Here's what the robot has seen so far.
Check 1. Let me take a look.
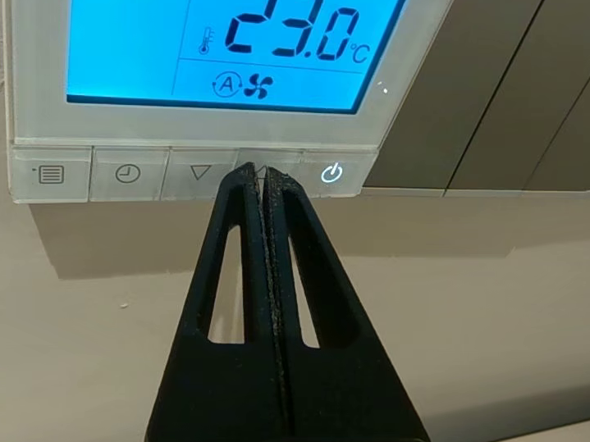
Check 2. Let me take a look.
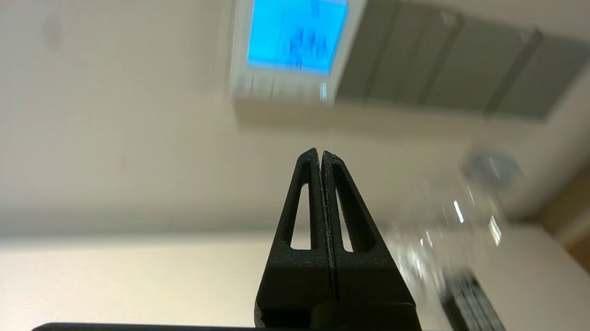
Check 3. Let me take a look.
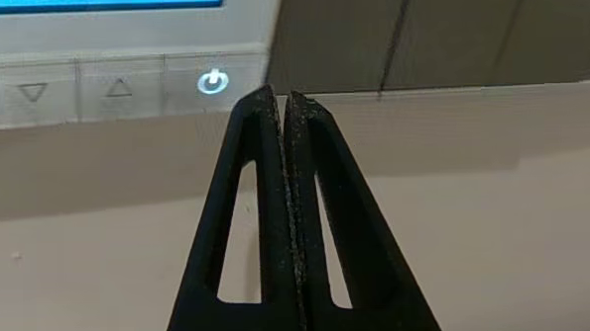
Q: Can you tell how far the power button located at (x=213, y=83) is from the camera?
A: 13.3 cm.
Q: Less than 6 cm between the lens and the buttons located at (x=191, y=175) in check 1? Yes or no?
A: No.
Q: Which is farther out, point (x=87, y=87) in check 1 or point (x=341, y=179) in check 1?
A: Point (x=341, y=179) in check 1.
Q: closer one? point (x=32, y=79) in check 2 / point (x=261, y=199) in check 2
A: Point (x=32, y=79) in check 2.
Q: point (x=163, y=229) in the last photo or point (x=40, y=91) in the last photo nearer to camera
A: Point (x=40, y=91) in the last photo.
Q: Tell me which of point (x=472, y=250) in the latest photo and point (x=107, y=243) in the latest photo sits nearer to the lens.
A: Point (x=107, y=243) in the latest photo.
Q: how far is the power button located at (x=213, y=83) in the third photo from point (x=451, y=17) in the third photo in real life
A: 5.7 cm.
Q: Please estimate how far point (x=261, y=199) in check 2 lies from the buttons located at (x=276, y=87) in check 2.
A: 15.6 cm.
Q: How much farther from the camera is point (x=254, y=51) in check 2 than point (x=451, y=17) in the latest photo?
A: 8.1 cm.
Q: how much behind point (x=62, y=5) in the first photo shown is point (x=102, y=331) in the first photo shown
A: 9.1 cm.
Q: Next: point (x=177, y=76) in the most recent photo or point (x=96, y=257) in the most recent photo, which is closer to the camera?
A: Point (x=177, y=76) in the most recent photo.
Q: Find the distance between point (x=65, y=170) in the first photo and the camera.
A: 11.0 cm.
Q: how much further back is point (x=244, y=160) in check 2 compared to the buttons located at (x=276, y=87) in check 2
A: 7.0 cm.
